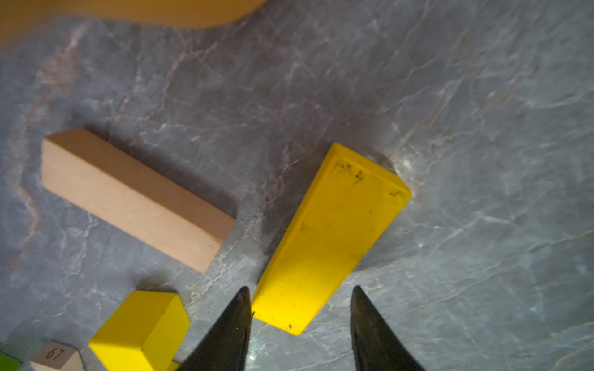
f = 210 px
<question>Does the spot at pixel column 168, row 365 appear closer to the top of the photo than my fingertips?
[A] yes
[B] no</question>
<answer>[B] no</answer>
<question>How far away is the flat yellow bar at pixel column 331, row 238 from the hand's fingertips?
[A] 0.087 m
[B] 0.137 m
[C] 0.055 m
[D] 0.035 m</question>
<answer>[D] 0.035 m</answer>
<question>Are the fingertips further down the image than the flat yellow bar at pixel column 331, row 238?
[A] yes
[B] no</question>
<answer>[A] yes</answer>
